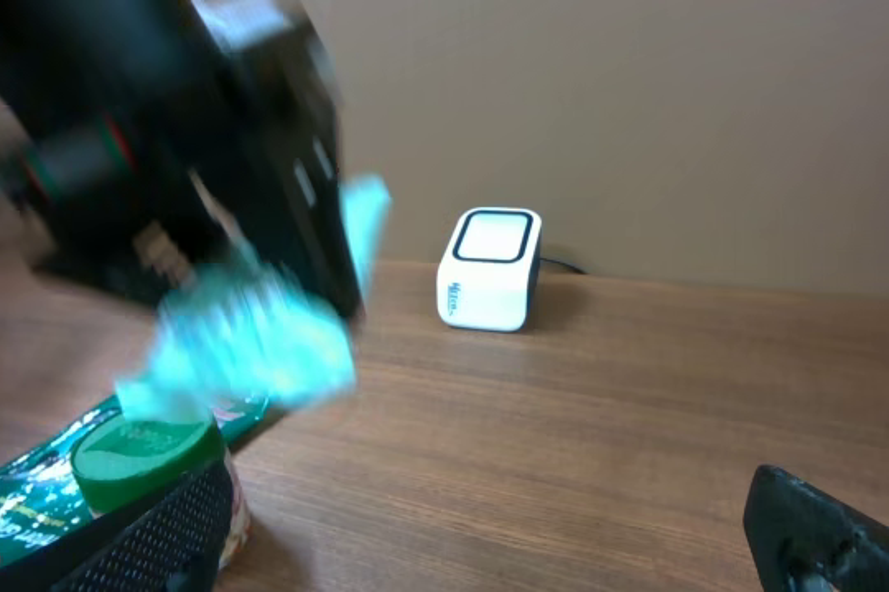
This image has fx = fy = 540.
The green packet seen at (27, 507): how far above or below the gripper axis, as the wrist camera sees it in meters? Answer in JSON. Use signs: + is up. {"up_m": -0.180}
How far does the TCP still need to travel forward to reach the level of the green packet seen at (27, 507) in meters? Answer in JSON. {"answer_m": 0.164}
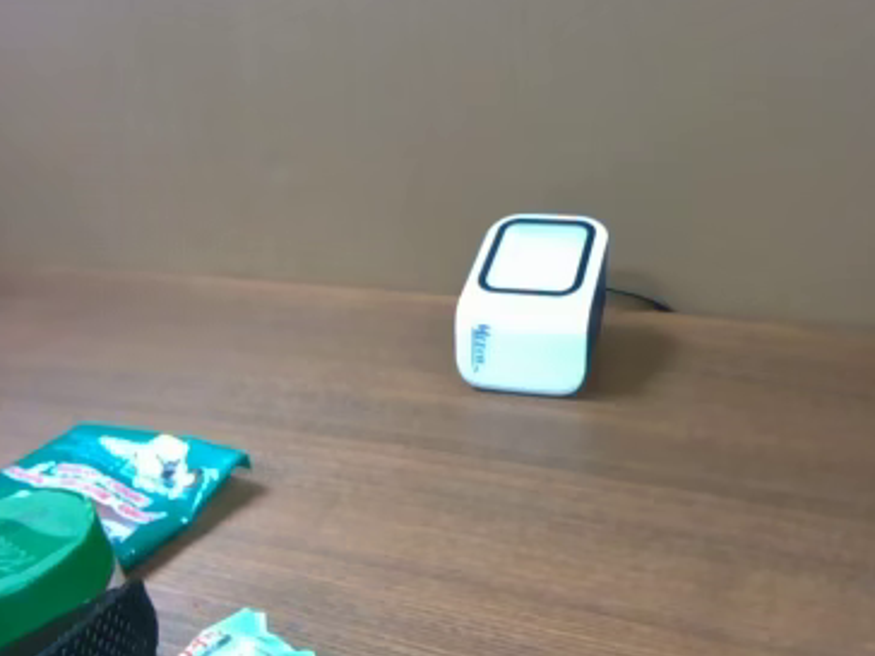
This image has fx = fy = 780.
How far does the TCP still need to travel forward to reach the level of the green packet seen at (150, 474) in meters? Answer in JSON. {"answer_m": 0.283}
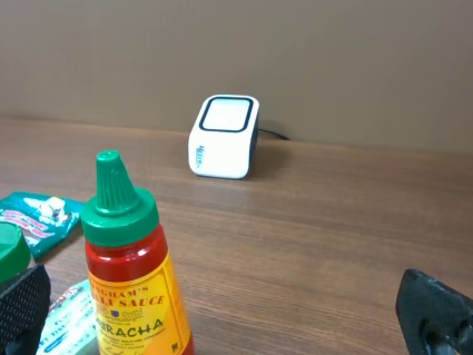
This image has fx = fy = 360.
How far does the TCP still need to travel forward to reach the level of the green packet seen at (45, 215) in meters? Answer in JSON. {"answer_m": 0.283}
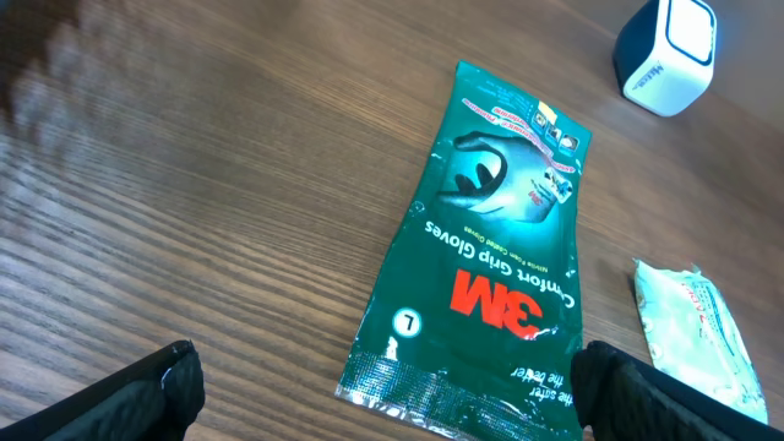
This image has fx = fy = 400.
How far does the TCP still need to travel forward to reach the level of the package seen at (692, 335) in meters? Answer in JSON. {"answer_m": 0.148}
